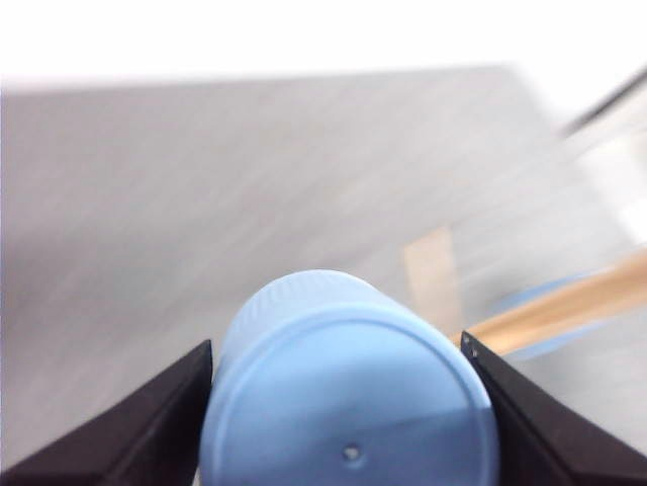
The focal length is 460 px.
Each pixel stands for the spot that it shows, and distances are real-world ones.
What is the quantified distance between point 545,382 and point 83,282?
0.53 meters

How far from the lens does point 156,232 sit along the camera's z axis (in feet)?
1.48

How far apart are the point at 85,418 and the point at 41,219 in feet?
0.59

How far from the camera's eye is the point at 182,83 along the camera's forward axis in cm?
54.5

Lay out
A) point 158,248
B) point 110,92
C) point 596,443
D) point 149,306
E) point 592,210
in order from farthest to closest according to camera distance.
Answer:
point 592,210 → point 110,92 → point 158,248 → point 149,306 → point 596,443

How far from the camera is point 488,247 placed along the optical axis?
2.130 ft

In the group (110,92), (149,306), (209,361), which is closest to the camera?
(209,361)

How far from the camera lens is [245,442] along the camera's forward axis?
82 mm

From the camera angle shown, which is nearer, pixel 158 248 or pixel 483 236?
pixel 158 248

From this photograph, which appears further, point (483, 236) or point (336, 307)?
point (483, 236)

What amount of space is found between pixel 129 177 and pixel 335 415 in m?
0.44

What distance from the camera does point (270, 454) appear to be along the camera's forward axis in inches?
3.27

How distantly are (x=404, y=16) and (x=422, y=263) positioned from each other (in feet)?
1.15

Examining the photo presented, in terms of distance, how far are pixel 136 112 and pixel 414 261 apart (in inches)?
14.37

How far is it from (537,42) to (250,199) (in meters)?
0.70

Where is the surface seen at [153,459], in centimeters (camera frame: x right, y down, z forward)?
(-2.9, 3.5, 7.4)

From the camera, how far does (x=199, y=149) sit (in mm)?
517

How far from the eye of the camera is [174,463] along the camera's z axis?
72 millimetres

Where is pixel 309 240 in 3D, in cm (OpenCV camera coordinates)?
(-3.1, -0.2, 52.6)

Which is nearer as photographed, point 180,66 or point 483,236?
point 180,66

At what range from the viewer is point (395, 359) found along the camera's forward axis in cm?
8.7

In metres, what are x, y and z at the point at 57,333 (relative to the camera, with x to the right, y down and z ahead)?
(-0.225, 0.074, 0.373)

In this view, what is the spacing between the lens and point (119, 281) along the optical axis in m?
0.41
